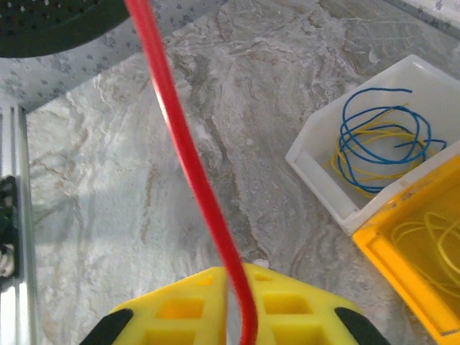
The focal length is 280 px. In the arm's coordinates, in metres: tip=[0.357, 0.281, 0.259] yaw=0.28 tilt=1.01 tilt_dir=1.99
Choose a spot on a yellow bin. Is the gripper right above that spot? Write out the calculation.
Yellow bin: pixel (402, 266)
Where the gripper would land: (286, 323)
Gap right in the image ~ 0.113 m
Gap up in the image ~ 0.040 m
Image right, in the arm's axes = (cos(yaw), sin(yaw)) = (cos(0.28), sin(0.28)) = (0.961, 0.276)
Image up, in the arm's axes = (-sin(yaw), cos(yaw)) = (-0.276, 0.961)
Move = gap right * image right + gap up * image up = 0.113 * (0.961, 0.276) + 0.040 * (-0.276, 0.961) = (0.098, 0.070) m
New position = tip + move = (0.357, 0.281) + (0.098, 0.070) = (0.455, 0.351) m
Length of the move = sqrt(0.098**2 + 0.070**2) = 0.120 m
Lined up (within 0.02 m)? 0.120 >= 0.02, so no
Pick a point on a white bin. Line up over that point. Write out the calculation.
White bin: pixel (316, 180)
Where the gripper would land: (286, 323)
Gap right in the image ~ 0.053 m
Gap up in the image ~ 0.142 m
Image right, in the arm's axes = (cos(yaw), sin(yaw)) = (cos(0.28), sin(0.28)) = (0.961, 0.276)
Image up, in the arm's axes = (-sin(yaw), cos(yaw)) = (-0.276, 0.961)
Move = gap right * image right + gap up * image up = 0.053 * (0.961, 0.276) + 0.142 * (-0.276, 0.961) = (0.012, 0.151) m
New position = tip + move = (0.357, 0.281) + (0.012, 0.151) = (0.369, 0.432) m
Length of the move = sqrt(0.012**2 + 0.151**2) = 0.151 m
Lined up before the move (within 0.02 m)? 0.151 >= 0.02, so no
